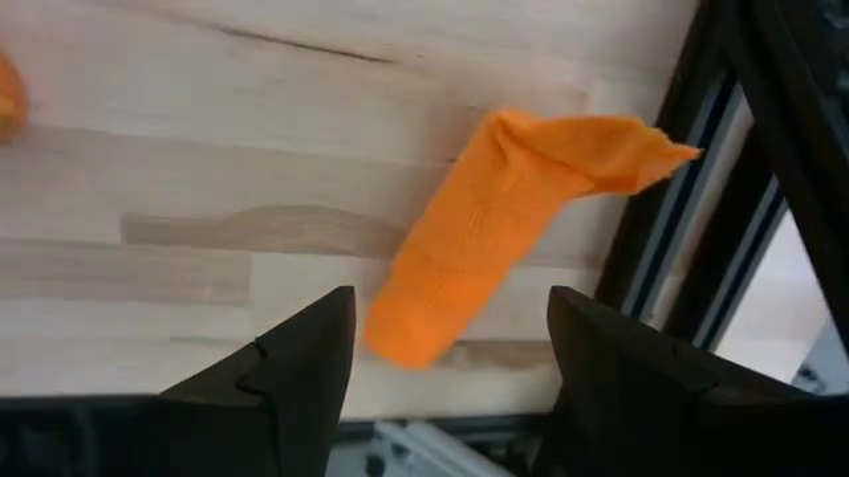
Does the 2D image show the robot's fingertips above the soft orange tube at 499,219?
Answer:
no
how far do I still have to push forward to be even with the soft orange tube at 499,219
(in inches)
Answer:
2.8 inches
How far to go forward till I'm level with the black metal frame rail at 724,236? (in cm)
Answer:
12.3 centimeters
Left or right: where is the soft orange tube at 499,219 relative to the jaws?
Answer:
right
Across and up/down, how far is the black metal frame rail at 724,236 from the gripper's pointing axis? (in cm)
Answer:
right: 15.4 centimeters; down: 2.6 centimeters
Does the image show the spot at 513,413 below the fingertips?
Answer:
yes
